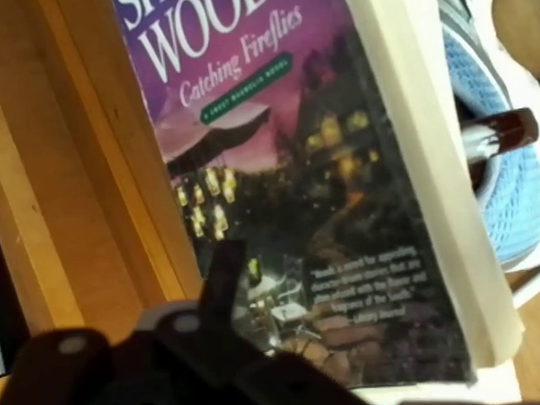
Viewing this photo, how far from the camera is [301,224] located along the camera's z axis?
0.185 metres

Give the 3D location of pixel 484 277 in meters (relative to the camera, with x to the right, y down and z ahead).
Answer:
(0.053, 0.019, 0.156)

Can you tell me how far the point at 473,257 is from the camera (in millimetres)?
154

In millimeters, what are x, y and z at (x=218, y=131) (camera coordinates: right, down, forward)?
(-17, -23, 204)

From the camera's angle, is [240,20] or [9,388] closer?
[9,388]

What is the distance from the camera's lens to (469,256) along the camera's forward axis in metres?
0.153

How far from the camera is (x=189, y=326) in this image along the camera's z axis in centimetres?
11.4

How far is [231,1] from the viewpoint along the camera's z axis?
0.616 ft

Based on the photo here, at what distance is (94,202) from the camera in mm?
619

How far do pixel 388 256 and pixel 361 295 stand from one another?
16 millimetres

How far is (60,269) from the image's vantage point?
40.1 cm

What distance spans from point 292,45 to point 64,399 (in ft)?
0.367

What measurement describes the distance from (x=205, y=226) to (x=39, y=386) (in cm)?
12.3

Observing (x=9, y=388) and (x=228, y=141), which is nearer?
(x=9, y=388)

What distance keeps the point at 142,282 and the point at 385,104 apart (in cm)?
46.8

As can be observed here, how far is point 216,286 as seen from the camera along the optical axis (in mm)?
131

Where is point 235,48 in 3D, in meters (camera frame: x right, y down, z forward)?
(-0.010, -0.046, 0.191)

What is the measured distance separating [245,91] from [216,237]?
0.171ft

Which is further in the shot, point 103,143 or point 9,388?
point 103,143

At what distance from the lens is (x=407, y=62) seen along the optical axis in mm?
158

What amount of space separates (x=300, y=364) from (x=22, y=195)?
356mm

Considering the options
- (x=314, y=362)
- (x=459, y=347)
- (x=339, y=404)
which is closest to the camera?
(x=339, y=404)

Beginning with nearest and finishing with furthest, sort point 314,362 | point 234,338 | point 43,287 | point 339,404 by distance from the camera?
point 339,404 < point 234,338 < point 314,362 < point 43,287
